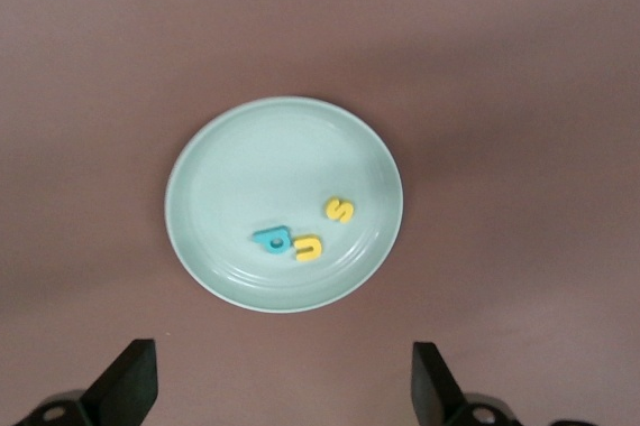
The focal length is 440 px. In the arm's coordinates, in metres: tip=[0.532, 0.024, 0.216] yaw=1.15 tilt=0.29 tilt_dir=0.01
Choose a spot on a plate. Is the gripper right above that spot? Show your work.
Plate: pixel (255, 181)
Where the gripper would land: (268, 168)
Offset right in the image ≈ -0.011 m
Offset up in the image ≈ -0.010 m
Image right, in the arm's axes = (cos(yaw), sin(yaw)) = (cos(1.15), sin(1.15)) = (0.408, 0.913)
Image up, in the arm's axes = (-sin(yaw), cos(yaw)) = (-0.913, 0.408)
Move = offset right × image right + offset up × image up = -0.011 × (0.408, 0.913) + (-0.010) × (-0.913, 0.408) = (0.005, -0.014) m
Target = tip + move = (0.532, 0.024) + (0.005, -0.014) = (0.537, 0.010) m
Length of the move = √(0.005² + (-0.014)²) = 0.015 m
Lined up (within 0.02 m)? 0.015 < 0.02, so yes
